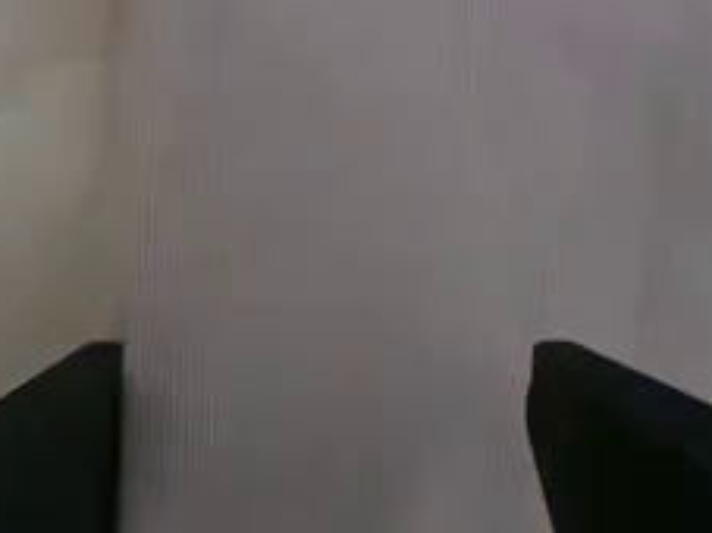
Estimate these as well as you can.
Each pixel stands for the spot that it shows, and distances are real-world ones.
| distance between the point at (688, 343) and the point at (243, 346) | 0.059 m |
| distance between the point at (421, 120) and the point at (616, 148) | 0.027 m |
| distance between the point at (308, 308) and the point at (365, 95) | 0.027 m |
